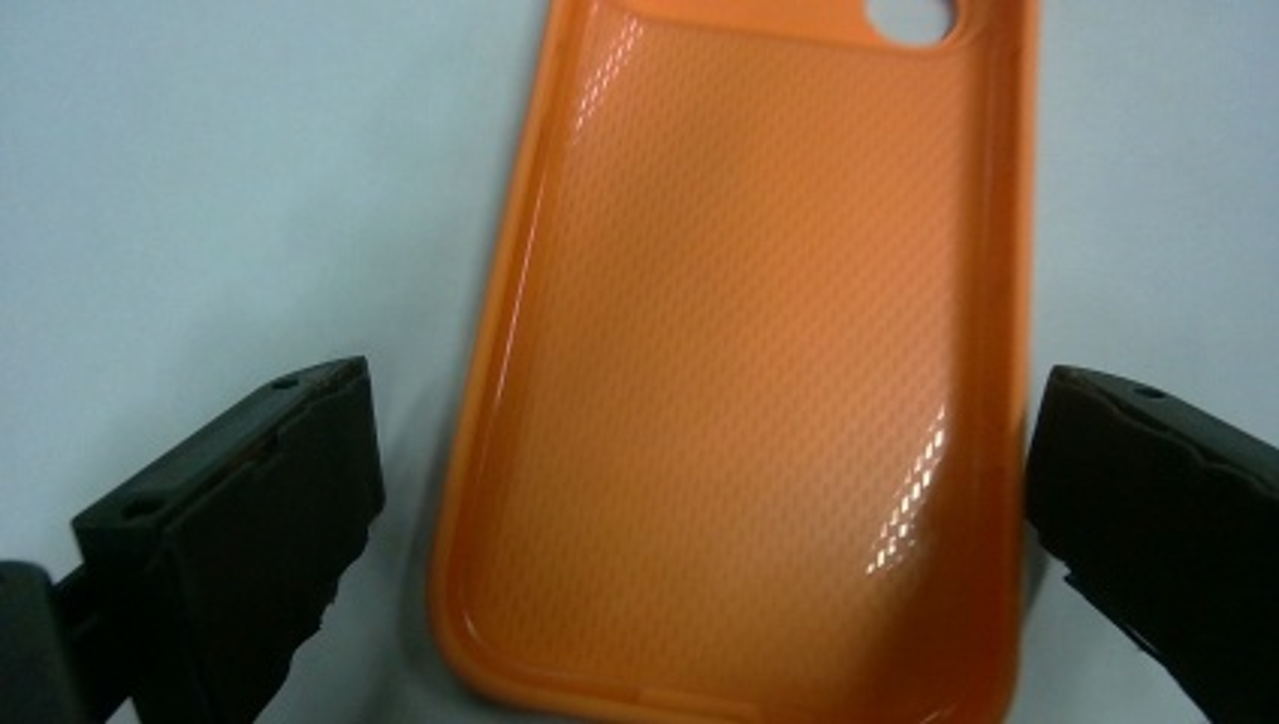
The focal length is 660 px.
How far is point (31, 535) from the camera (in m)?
0.09
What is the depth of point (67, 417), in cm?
9.8
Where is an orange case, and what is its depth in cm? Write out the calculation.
Location: (755, 375)
Endpoints: (473, 353), (1025, 366)
Apparent size = sqrt((1025 - 473)^2 + (366 - 353)^2) = 552 px
Actual size: about 8.0 cm
Depth = focal length * actual size / apparent size = 660 * 8.0 / 552 = 9.6 cm
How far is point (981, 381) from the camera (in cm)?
9.7
